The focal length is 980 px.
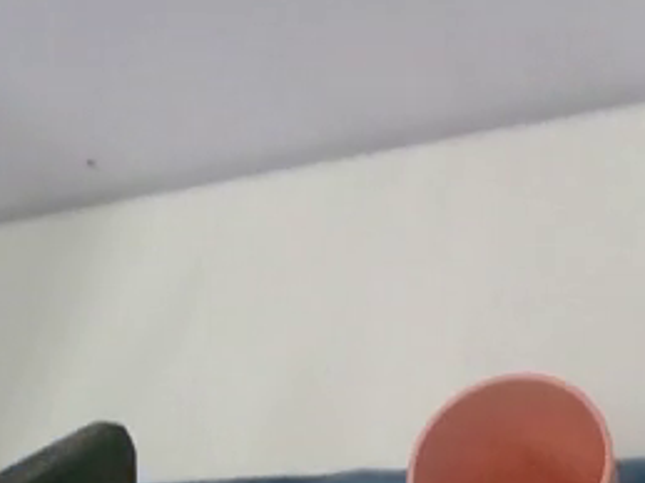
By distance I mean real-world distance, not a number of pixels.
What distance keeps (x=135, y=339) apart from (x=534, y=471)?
388 mm

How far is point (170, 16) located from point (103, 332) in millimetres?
244

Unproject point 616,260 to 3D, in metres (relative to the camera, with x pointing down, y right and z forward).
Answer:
(0.012, 0.188, 0.608)

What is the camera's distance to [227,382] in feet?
2.236

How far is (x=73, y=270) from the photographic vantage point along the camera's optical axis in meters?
0.853

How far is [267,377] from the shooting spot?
66.9 centimetres

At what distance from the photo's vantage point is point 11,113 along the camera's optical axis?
33.50 inches

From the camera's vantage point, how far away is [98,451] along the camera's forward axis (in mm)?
139

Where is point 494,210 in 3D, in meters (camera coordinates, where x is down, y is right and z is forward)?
(-0.022, 0.123, 0.689)

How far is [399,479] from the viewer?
56.2 cm

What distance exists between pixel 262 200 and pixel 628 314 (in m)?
0.339

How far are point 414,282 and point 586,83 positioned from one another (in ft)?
0.642

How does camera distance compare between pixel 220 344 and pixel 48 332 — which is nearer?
pixel 220 344

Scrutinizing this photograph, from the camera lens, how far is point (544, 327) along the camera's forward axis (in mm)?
596

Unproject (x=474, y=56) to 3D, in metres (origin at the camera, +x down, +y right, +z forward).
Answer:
(-0.134, 0.111, 0.709)

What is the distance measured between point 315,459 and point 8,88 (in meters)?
0.421

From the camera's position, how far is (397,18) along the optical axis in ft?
2.298

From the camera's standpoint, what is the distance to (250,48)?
748mm

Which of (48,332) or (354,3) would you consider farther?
(48,332)

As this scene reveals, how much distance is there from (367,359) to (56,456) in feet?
1.699
